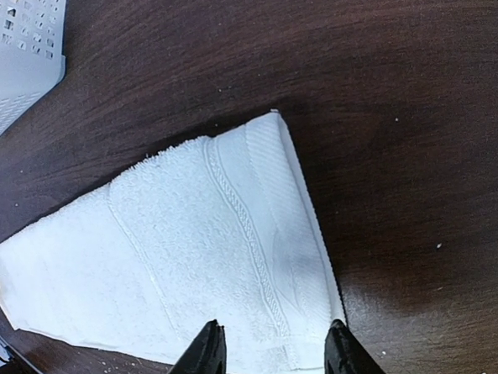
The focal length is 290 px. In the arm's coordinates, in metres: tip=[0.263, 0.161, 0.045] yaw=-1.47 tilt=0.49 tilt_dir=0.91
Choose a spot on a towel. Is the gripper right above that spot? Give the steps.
Towel: at (204, 234)
Going straight down, the gripper lands at: (293, 305)
Gap right in the image: about -0.039 m
Gap up in the image: about 0.029 m
Image right, in the arm's axes = (cos(yaw), sin(yaw)) = (cos(-1.47), sin(-1.47)) = (0.101, -0.995)
Image up, in the arm's axes = (-sin(yaw), cos(yaw)) = (0.995, 0.101)
Move = gap right * image right + gap up * image up = -0.039 * (0.101, -0.995) + 0.029 * (0.995, 0.101) = (0.025, 0.042) m
Target = tip + move = (0.263, 0.161) + (0.025, 0.042) = (0.288, 0.203) m
Distance to move = sqrt(0.025^2 + 0.042^2) = 0.049 m
Lined up (within 0.02 m)? 0.049 >= 0.02, so no
